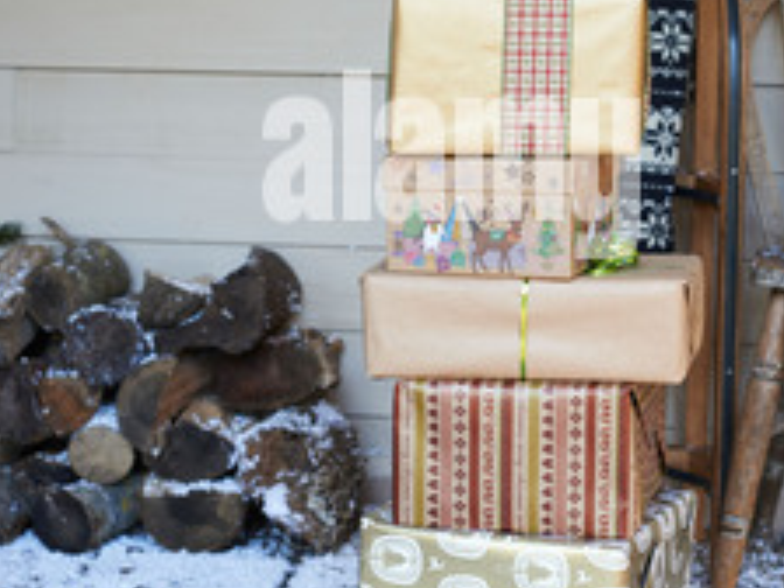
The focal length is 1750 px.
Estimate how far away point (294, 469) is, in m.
2.932
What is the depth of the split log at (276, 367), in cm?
300.0
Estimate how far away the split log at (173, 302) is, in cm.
292.6
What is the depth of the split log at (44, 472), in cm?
299.4
